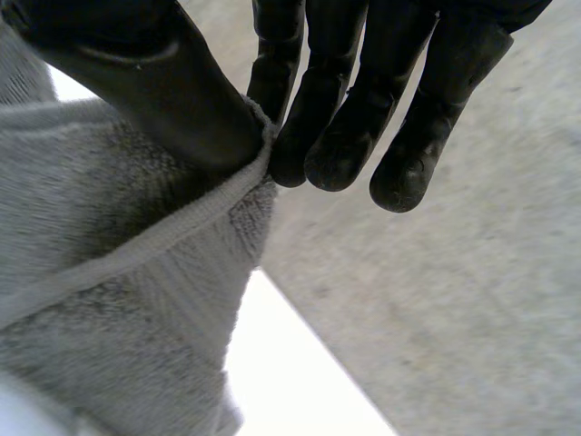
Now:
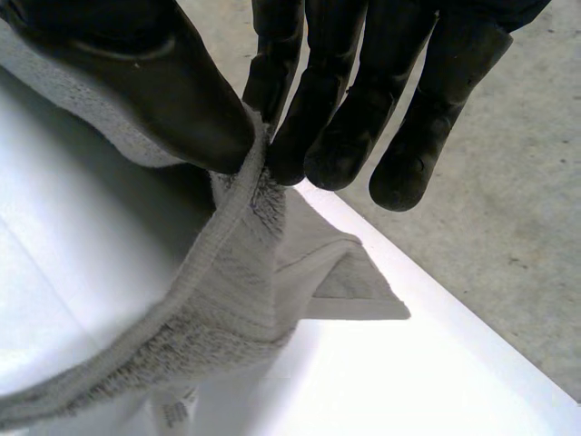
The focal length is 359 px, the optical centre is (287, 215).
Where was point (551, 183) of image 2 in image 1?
[440, 303]
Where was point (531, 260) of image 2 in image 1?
[420, 364]
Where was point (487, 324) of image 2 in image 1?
[381, 414]
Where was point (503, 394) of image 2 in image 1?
out of view
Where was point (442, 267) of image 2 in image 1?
[350, 358]
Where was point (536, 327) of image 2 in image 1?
[419, 422]
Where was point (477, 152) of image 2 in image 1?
[386, 266]
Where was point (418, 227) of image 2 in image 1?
[335, 320]
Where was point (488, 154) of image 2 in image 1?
[395, 270]
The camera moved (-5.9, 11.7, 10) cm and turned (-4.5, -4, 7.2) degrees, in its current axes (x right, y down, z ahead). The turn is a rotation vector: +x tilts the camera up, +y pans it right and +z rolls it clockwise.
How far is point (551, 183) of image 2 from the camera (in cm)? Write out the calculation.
In image 1: (440, 303)
Lens distortion: small
Corrected for the turn = (440, 303) rotated by (4.5, 4, -7.2) degrees = (476, 254)
Shift in x = 476 - 551 = -75 px
Pixels from centre = 476 - 287 = 189 px
Depth = (focal length * move right - pixels from centre * move ahead) / shift = (359 * (-5.9) - 189 * 10) / (-75) = (-2118.1 - 1890) / (-75) = -4008.1 / (-75) = 53.4 cm
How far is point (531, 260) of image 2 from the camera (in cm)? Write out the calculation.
In image 1: (420, 364)
Lens distortion: small
Corrected for the turn = (420, 364) rotated by (4.5, 4, -7.2) degrees = (461, 317)
Shift in x = 461 - 531 = -70 px
Pixels from centre = 461 - 287 = 174 px
Depth = (focal length * move right - pixels from centre * move ahead) / shift = (359 * (-5.9) - 174 * 10) / (-70) = (-2118.1 - 1740) / (-70) = -3858.1 / (-70) = 55.1 cm
